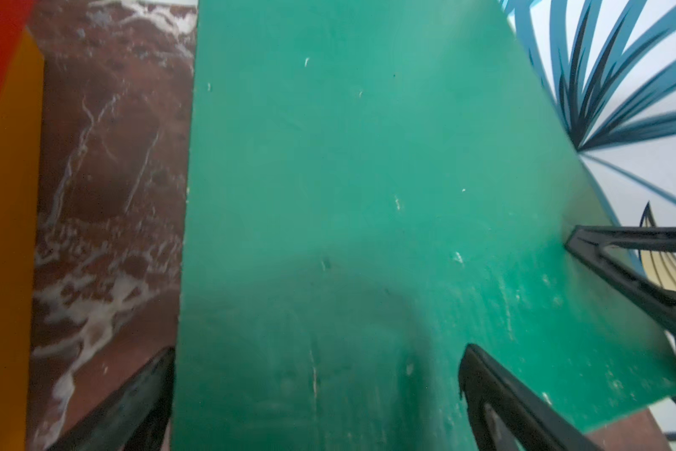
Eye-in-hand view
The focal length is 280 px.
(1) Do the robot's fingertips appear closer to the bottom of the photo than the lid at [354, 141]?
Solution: yes
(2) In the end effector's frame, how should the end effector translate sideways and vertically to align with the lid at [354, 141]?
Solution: right by 1.7cm, then up by 4.8cm
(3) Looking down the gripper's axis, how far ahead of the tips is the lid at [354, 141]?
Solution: about 7.2cm
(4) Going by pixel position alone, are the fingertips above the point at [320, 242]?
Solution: no
